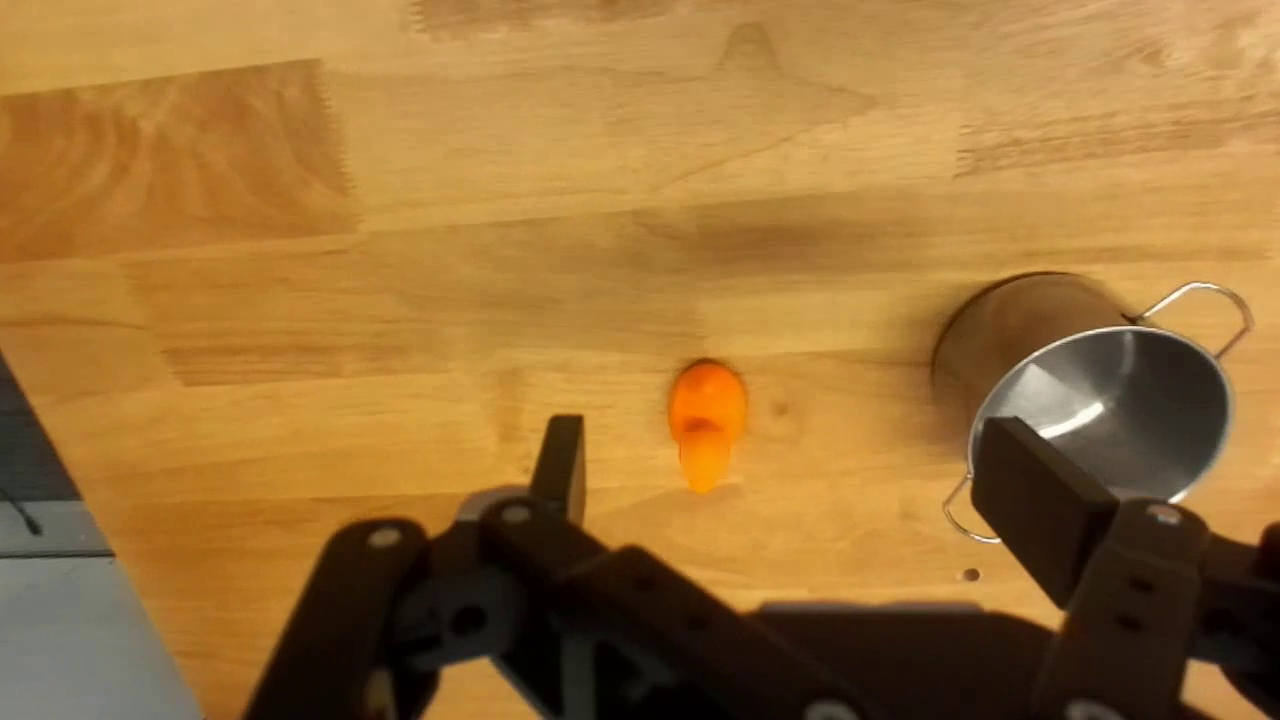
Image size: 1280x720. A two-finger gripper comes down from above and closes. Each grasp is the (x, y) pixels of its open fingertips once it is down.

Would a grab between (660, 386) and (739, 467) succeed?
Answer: Yes

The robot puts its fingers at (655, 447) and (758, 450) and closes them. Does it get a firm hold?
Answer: Yes

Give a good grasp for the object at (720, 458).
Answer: [[663, 386], [739, 465]]

